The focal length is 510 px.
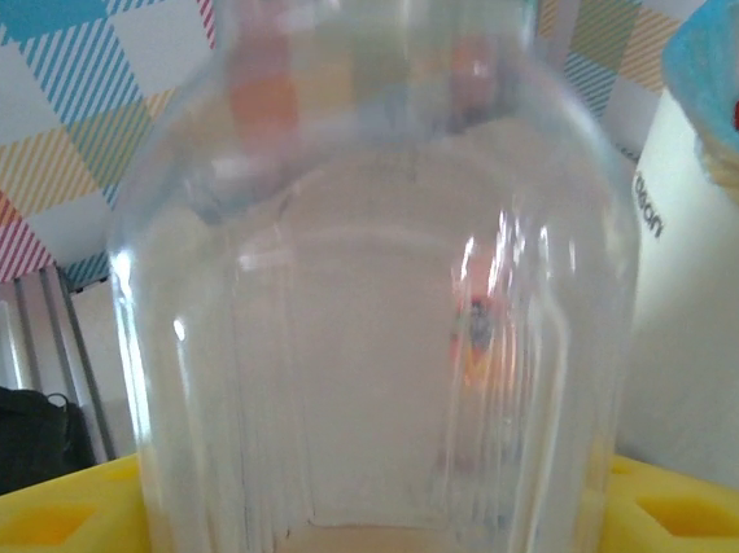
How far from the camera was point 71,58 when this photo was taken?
1.592ft

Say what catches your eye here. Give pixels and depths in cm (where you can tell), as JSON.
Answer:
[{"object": "clear green-capped bottle", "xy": [375, 303]}, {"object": "bin", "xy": [712, 342], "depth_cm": 27.8}, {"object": "teal bag", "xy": [712, 44], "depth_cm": 27.8}]

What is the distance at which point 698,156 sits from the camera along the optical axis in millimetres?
233

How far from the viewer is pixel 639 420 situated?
375 millimetres

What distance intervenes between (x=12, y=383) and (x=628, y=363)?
570mm

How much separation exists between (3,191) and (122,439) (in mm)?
300

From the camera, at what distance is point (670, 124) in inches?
10.01

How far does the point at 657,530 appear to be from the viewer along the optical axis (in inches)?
2.44

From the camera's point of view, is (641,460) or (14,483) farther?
(641,460)

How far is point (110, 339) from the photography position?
21.26 inches

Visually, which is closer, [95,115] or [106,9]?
[106,9]

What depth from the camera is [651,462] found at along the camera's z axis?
391mm

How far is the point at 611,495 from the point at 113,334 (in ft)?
1.863

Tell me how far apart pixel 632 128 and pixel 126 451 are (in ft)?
2.392

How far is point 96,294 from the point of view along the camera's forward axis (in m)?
0.583

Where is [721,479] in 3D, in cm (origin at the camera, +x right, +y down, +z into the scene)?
(23.8, 13.8, 34.7)

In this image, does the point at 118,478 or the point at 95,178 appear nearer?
the point at 118,478

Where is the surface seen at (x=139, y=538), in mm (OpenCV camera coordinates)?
(-32, 37, 70)
